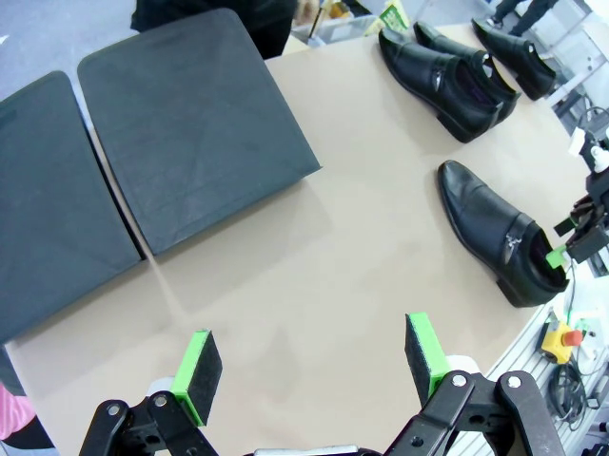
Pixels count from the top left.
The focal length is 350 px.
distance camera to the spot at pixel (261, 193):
37.3 centimetres.
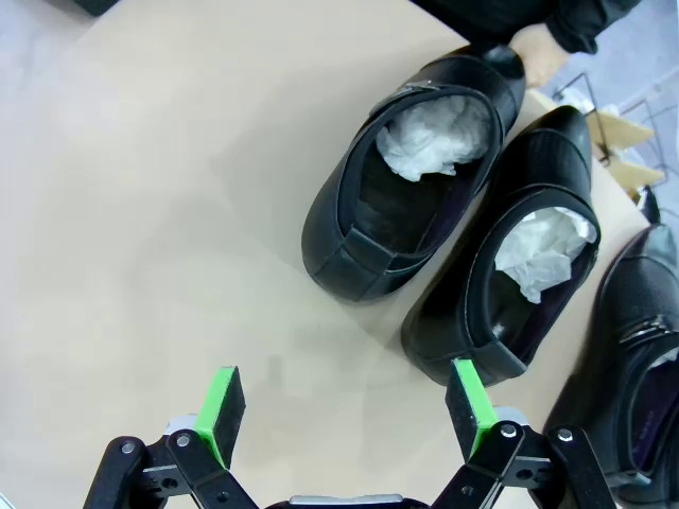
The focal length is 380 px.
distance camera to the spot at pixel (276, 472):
23.7 centimetres.
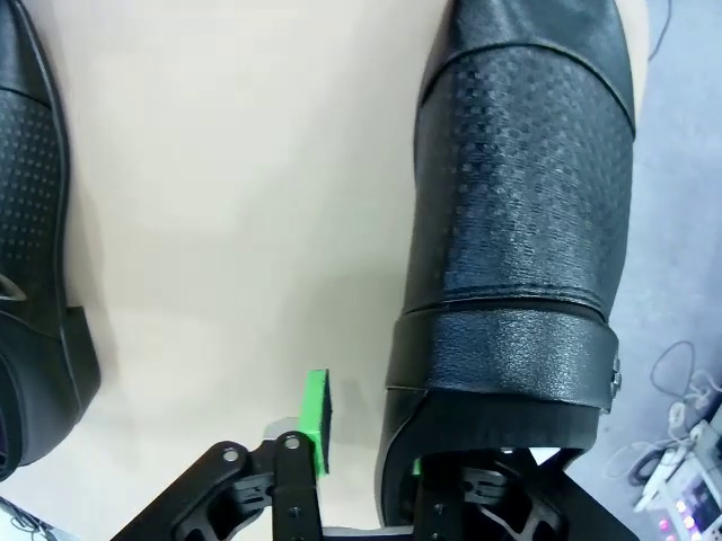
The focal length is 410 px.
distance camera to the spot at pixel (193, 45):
14.4 centimetres.
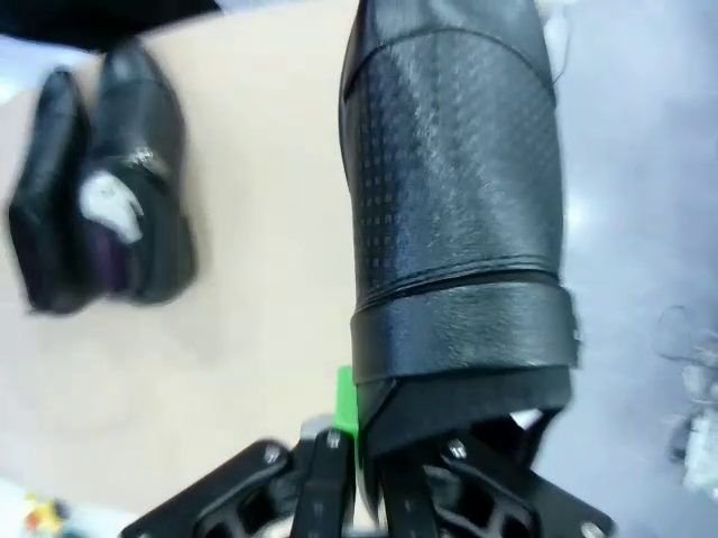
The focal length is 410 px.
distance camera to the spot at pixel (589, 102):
115.8 centimetres.
